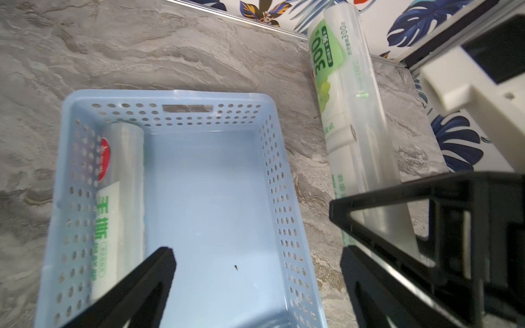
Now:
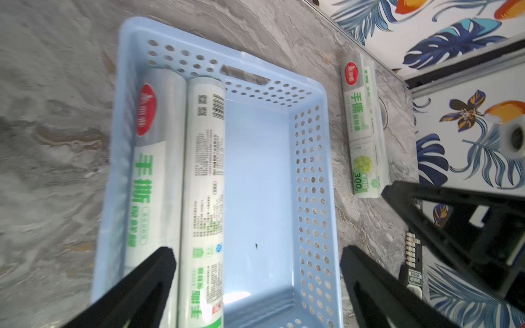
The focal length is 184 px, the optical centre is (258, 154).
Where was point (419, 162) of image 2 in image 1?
[442, 142]
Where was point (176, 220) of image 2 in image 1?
[134, 250]
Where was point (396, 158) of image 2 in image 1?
[404, 144]
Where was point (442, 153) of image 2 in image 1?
[467, 125]
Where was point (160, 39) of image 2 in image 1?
[100, 101]
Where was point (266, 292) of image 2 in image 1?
[254, 317]
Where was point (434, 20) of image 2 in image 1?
out of view
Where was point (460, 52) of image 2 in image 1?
[449, 15]
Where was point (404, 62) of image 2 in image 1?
[390, 44]
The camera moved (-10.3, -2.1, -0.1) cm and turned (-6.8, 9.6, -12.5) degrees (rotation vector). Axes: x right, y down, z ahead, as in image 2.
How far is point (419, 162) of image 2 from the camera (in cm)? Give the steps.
Same point in image 1: (442, 142)
Lens distortion: small
With the camera's turn undone = (442, 142) rotated by (6.8, -9.6, 12.5) degrees = (390, 155)
Disparity in x = 390 - 419 = -29 px
Pixels from centre = 390 - 258 = 132 px
Depth = (focal length × move right - pixels from centre × move ahead) / disparity = (184 × (-10.3) - 132 × (-0.1)) / (-29) = (-1895.2 - (-13.2)) / (-29) = -1882 / (-29) = 64.9 cm
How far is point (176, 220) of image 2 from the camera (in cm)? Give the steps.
Same point in image 1: (134, 250)
Lens distortion: small, but non-square pixels can throw off triangulation
Depth ≈ 18.7 cm
